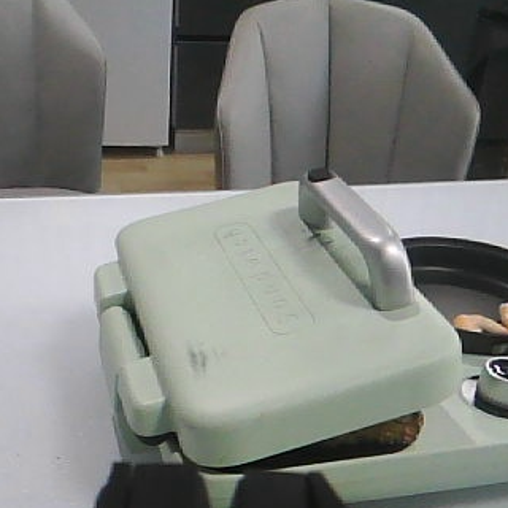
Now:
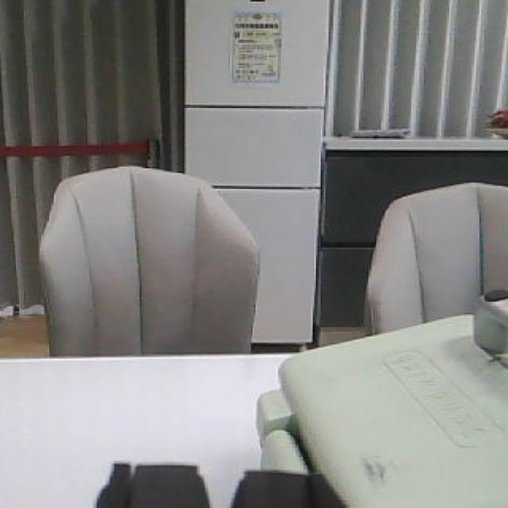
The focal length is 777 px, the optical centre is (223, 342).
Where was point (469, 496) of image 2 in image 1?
[277, 385]
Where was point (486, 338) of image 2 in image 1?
[309, 213]
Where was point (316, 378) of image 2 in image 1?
[152, 252]
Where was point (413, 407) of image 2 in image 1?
[238, 289]
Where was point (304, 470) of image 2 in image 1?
[140, 351]
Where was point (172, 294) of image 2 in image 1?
[12, 105]
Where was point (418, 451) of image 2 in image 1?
[238, 338]
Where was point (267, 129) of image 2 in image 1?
out of view
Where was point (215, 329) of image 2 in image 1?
[62, 144]
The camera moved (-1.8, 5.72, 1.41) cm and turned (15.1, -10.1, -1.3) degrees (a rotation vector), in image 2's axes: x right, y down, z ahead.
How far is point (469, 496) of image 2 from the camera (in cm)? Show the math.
Match in image 1: (277, 385)
Lens distortion: small
With the camera's turn undone = (277, 385) rotated by (-15.1, 10.1, 1.3) degrees = (422, 607)
Shift in y = 607 - 496 = 111 px
Pixels from centre = 607 - 342 = 265 px
Depth = (focal length * move down - pixels from centre * move ahead) / shift = (777 * 5.72 - 265 * 1.41) / 111 = (4444.44 - 373.65) / 111 = 4070.79 / 111 = 36.7 cm
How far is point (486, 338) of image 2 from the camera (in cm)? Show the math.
Match in image 1: (309, 213)
Lens distortion: small
With the camera's turn undone = (309, 213) rotated by (-15.1, 10.1, 1.3) degrees = (452, 422)
Shift in y = 422 - 338 = 84 px
Pixels from centre = 422 - 342 = 80 px
Depth = (focal length * move down - pixels from centre * move ahead) / shift = (777 * 5.72 - 80 * 1.41) / 84 = (4444.44 - 112.8) / 84 = 4331.64 / 84 = 51.6 cm
